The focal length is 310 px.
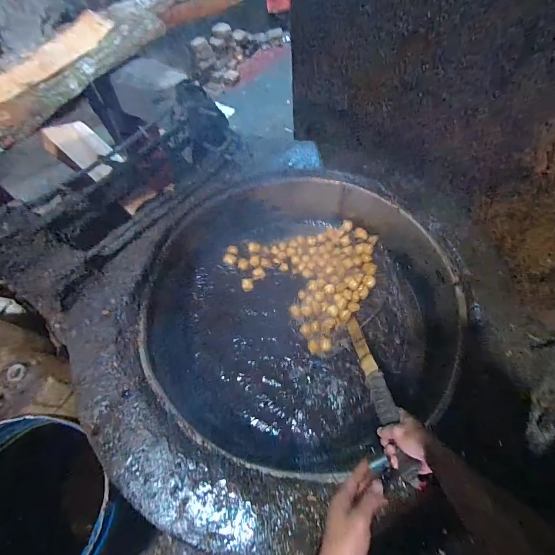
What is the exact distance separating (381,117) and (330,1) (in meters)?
0.38

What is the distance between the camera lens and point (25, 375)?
1034 mm

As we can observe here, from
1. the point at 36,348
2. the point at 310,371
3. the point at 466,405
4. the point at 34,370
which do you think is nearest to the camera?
the point at 466,405

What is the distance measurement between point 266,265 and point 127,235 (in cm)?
43.0

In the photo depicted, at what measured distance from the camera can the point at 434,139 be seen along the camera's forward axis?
1.07 m

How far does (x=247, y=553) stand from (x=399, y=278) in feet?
2.72

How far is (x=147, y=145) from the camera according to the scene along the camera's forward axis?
89.7 centimetres

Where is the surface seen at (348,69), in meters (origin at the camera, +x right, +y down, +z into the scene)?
(0.254, -0.721, 1.071)

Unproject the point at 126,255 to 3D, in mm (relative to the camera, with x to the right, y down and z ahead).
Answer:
(-380, -54, 827)

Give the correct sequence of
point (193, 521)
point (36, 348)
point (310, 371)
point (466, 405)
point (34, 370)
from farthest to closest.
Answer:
point (36, 348)
point (34, 370)
point (310, 371)
point (466, 405)
point (193, 521)

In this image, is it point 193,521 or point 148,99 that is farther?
point 148,99

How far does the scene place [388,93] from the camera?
104.9 centimetres

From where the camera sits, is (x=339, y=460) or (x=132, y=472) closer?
(x=132, y=472)

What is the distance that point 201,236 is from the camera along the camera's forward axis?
1047 millimetres

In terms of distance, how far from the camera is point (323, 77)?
3.739 ft

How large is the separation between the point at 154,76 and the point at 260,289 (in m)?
0.69

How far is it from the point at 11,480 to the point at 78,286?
48.4cm

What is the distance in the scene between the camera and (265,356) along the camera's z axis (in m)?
0.94

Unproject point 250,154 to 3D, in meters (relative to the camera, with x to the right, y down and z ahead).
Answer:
(-0.078, -0.386, 0.991)

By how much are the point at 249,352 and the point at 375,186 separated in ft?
2.12

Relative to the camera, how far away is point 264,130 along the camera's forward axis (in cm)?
183.9

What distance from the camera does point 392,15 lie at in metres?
0.90

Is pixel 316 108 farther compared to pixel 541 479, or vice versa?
pixel 316 108
